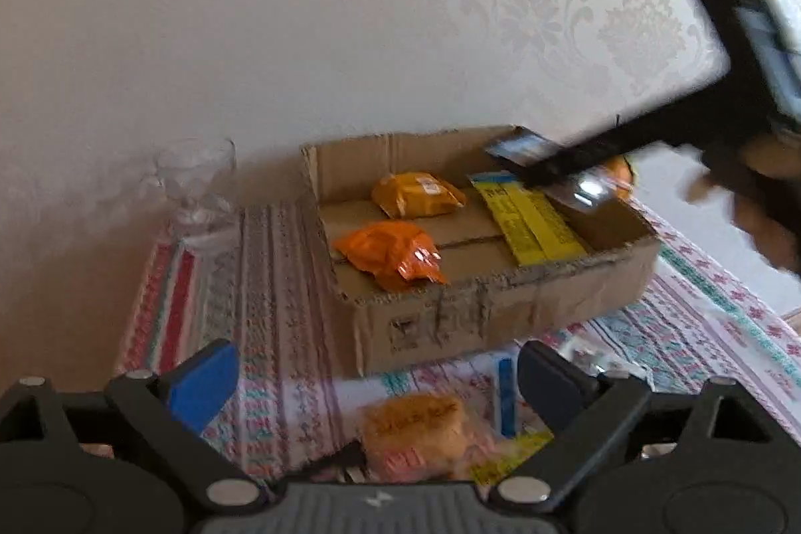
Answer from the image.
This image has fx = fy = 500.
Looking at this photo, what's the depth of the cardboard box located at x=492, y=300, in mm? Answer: 312 millimetres.
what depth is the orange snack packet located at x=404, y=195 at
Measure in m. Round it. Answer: 0.47 metres.
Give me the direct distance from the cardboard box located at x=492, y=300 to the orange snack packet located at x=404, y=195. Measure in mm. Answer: 185 millimetres.
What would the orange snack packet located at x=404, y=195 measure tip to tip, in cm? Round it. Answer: 9 centimetres.
